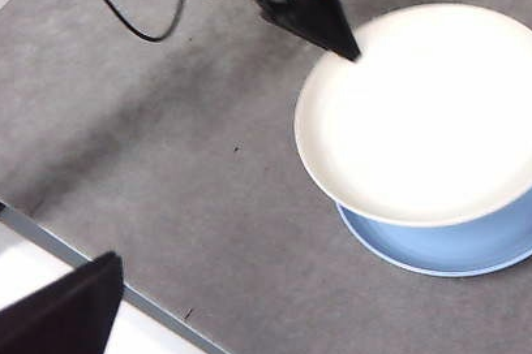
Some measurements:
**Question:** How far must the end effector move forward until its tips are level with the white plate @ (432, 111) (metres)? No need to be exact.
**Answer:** roughly 0.31 metres

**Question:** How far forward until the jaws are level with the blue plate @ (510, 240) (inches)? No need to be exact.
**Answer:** roughly 11 inches

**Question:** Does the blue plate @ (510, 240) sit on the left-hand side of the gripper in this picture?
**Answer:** no

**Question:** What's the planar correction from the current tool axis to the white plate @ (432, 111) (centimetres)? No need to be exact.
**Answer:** right: 7 centimetres and down: 8 centimetres

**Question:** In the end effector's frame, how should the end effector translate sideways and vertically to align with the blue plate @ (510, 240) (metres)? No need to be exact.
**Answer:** right: 0.13 metres and down: 0.16 metres

